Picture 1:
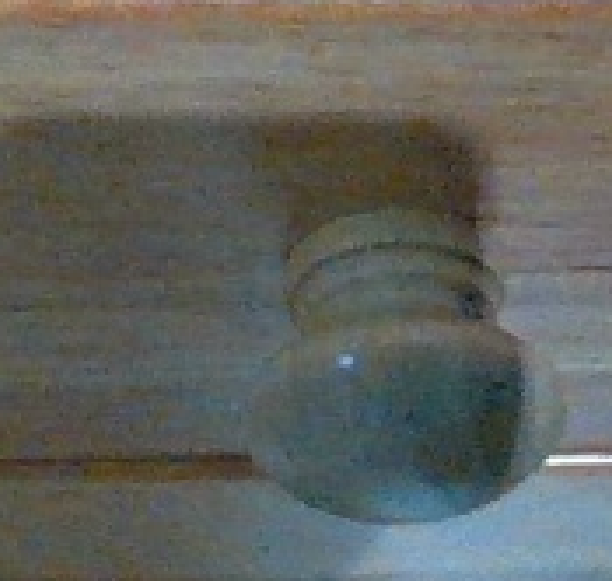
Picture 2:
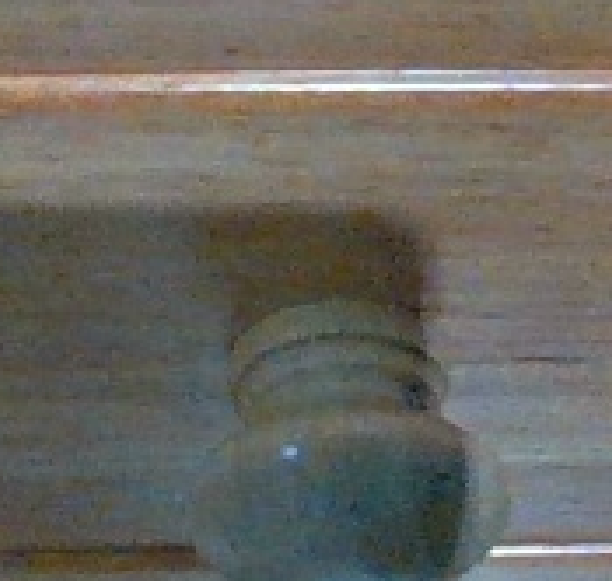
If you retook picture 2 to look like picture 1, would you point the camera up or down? Down.
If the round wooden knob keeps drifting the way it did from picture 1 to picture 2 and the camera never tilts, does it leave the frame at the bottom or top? Bottom.
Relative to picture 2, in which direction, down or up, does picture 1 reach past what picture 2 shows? Down.
